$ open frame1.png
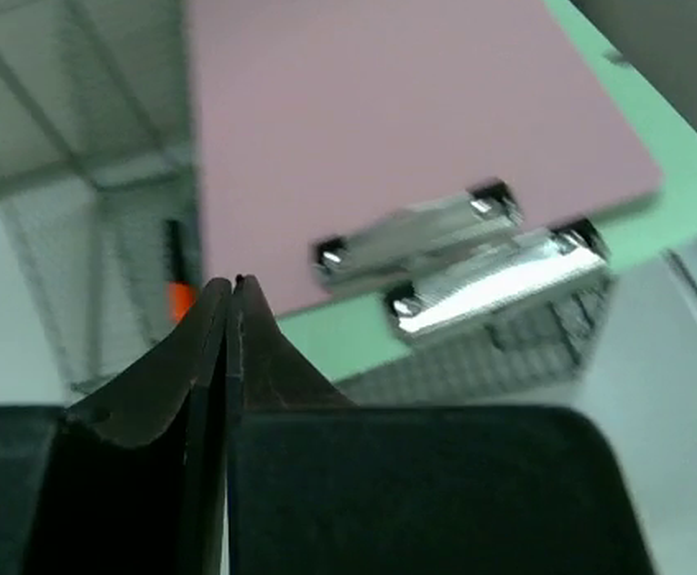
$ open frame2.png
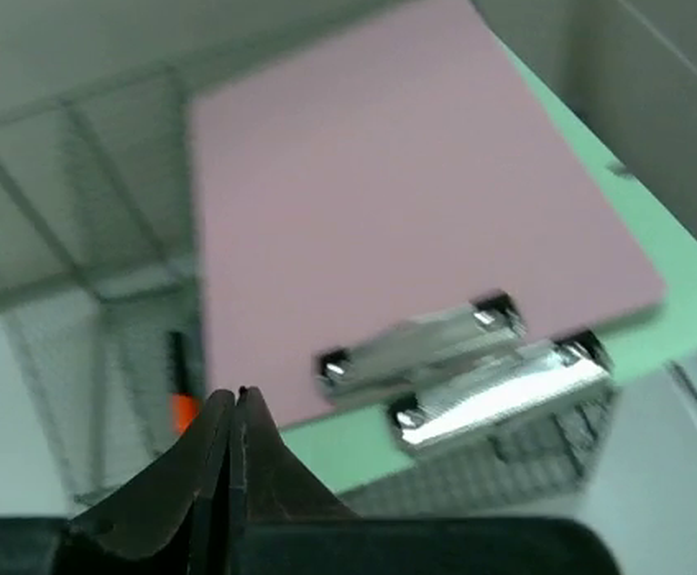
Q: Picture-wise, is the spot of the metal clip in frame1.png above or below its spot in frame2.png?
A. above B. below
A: A.
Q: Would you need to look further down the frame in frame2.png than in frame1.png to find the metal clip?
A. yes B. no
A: A.
